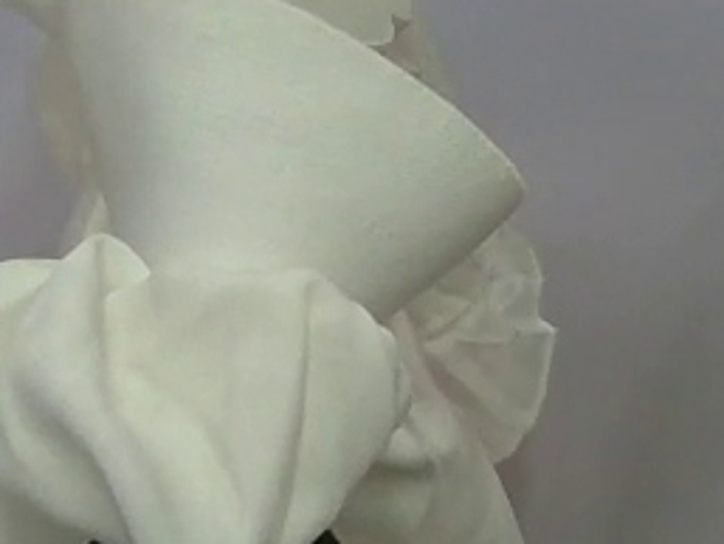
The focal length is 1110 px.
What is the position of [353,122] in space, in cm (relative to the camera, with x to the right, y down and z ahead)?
(-0.1, -1.7, 12.8)

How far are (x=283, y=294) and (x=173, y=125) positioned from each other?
1.08 inches

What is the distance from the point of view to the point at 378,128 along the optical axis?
12.9 centimetres

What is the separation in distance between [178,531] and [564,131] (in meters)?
0.397

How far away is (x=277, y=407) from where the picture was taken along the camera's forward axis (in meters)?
0.106

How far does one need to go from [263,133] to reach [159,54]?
0.053 feet

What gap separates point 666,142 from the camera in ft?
1.541

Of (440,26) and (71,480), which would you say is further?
(440,26)

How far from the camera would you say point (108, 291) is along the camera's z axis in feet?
0.387

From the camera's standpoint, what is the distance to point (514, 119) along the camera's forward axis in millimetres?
469

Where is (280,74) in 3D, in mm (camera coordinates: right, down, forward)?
(-10, -22, 128)

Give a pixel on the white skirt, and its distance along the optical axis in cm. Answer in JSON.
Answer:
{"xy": [195, 384], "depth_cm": 10.8}

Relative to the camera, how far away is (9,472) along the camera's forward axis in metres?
0.109

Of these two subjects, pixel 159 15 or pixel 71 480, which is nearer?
pixel 71 480

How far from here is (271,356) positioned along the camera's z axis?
109 mm

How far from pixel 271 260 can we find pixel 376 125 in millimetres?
20

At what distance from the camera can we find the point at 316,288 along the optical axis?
118 mm
